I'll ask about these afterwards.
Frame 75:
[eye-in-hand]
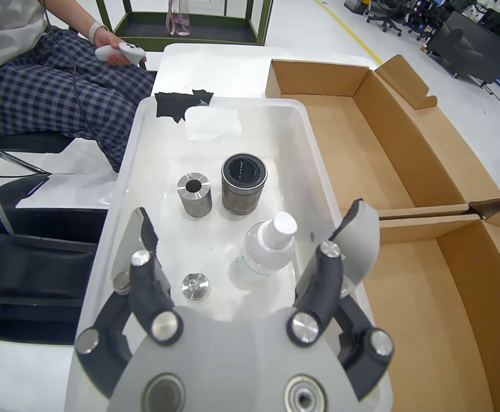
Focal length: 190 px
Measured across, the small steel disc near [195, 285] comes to 2.6 centimetres.
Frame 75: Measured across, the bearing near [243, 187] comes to 4.7 centimetres.
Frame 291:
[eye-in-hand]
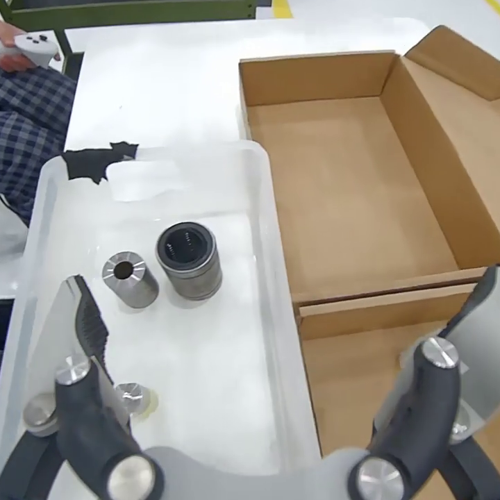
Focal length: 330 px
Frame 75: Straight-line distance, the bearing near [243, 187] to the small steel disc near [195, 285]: 10.6 centimetres.
